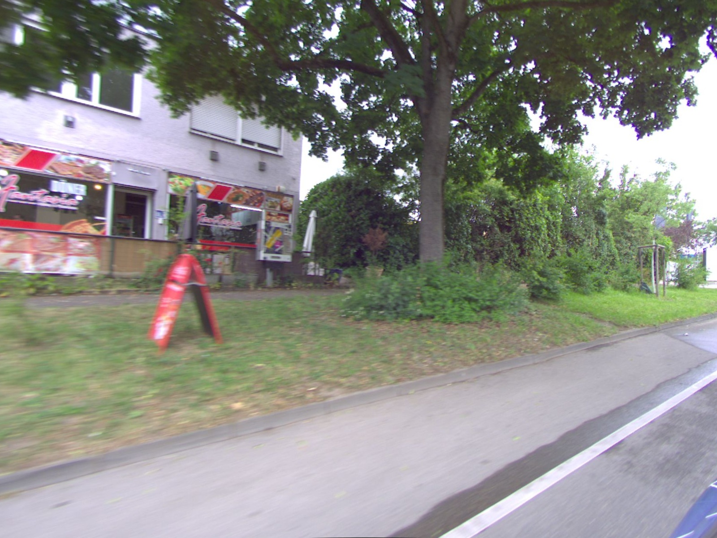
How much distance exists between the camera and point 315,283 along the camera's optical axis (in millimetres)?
12890

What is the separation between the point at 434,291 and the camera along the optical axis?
8.15 meters

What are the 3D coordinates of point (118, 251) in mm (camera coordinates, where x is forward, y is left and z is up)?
(9966, 5299, 384)

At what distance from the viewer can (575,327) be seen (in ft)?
28.9

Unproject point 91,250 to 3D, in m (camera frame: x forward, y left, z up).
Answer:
(9.56, 5.68, 0.38)

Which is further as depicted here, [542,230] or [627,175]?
[627,175]

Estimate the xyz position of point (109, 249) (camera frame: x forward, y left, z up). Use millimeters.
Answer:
(9829, 5443, 419)

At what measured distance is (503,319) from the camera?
8.17 metres

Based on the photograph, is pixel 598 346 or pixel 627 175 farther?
pixel 627 175

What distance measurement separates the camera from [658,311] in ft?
39.2

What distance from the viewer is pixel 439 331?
6.99 metres

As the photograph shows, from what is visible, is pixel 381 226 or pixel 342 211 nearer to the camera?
pixel 342 211

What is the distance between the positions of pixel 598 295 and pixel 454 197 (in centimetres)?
581

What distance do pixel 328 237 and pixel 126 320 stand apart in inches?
298

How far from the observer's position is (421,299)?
8084mm

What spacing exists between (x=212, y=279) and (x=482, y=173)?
942 centimetres

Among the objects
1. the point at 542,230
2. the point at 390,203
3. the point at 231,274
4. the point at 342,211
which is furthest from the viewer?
the point at 542,230

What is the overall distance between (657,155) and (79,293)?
744 inches

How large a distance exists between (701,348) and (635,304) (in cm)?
480

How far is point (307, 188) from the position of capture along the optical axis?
56.6ft

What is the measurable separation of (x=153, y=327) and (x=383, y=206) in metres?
12.6

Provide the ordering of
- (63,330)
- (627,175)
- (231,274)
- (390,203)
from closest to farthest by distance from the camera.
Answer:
(63,330)
(231,274)
(390,203)
(627,175)

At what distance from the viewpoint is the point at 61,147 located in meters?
12.1
